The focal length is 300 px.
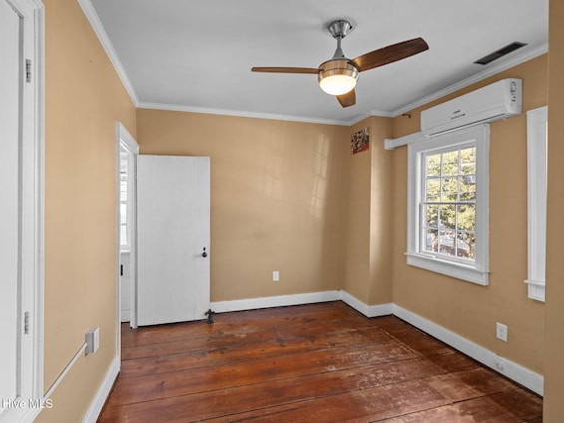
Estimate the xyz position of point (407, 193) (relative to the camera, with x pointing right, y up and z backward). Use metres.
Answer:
(1.49, 0.21, -3.60)

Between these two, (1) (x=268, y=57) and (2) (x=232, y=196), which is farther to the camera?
(2) (x=232, y=196)

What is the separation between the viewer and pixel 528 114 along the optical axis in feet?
7.64

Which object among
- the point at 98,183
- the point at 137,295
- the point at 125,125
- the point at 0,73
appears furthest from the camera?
the point at 137,295

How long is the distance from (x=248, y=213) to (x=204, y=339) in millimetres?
1569

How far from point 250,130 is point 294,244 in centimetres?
163

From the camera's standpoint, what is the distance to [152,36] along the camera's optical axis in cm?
211

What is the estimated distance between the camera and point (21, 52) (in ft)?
3.73

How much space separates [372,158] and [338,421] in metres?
2.81

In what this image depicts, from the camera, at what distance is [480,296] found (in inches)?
108

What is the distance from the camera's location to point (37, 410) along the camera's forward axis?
4.06 feet

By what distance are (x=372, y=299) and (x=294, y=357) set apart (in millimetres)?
1443

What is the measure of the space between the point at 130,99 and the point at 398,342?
3.72 m

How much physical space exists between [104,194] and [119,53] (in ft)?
3.63

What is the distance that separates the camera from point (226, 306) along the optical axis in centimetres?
387

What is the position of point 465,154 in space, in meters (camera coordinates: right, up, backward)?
(1.78, 0.56, -2.97)

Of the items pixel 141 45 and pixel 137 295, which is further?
pixel 137 295

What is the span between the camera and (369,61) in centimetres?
185

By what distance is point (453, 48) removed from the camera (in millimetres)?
2255

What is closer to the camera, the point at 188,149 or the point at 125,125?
the point at 125,125

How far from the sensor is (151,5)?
70.1 inches

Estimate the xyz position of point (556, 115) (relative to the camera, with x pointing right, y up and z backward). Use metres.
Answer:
(0.81, 0.28, -0.90)

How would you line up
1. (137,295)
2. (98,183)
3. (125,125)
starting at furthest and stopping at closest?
(137,295), (125,125), (98,183)
